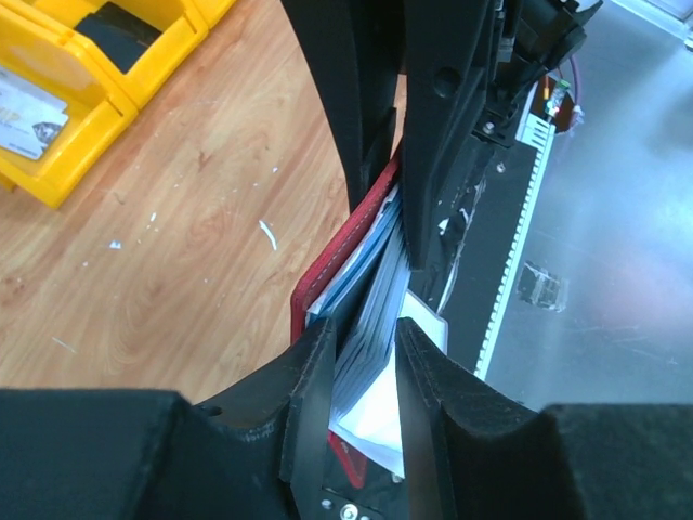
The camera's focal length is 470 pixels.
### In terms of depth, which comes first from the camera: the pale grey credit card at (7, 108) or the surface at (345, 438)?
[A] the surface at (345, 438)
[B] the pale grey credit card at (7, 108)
A

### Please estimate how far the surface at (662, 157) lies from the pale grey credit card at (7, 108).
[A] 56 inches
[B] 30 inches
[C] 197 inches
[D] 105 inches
B

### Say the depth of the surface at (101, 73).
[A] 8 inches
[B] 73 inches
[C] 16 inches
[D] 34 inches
C

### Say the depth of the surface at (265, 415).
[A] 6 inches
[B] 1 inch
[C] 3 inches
C

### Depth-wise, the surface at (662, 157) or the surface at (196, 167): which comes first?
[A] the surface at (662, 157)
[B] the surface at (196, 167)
B

